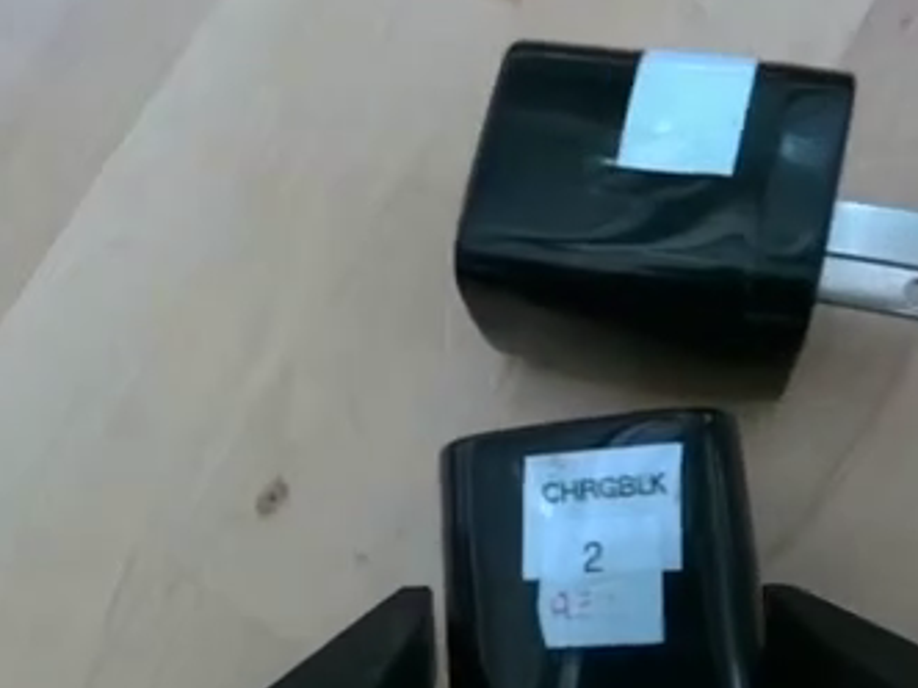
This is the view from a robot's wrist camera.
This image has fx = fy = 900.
Q: Fingertips to the black charger plug at 656,227, what's the distance?
A: 4.7 centimeters
